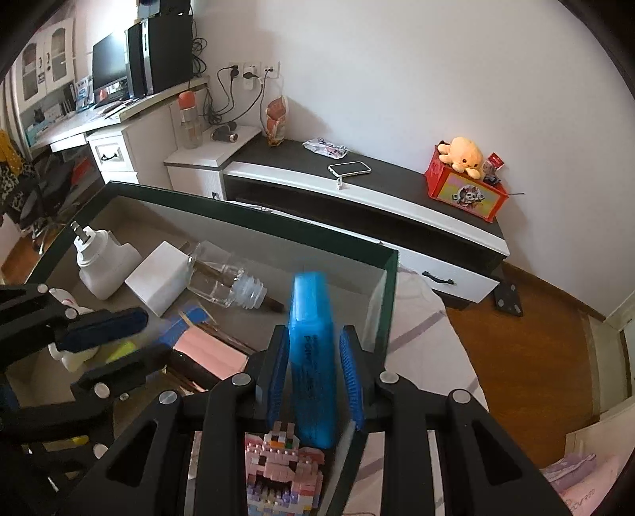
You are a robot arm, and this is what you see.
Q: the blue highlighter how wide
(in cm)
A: 1.9 cm
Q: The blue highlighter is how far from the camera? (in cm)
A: 9.9 cm
